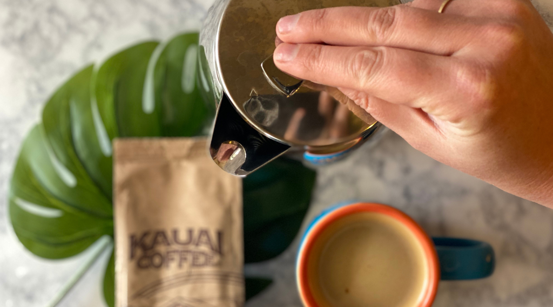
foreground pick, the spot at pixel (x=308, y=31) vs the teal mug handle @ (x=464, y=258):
The spot at pixel (x=308, y=31).
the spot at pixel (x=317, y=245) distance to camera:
29.5 centimeters.
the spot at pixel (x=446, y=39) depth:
18.7 centimeters.
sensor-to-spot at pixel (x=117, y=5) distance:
33.1 centimeters.
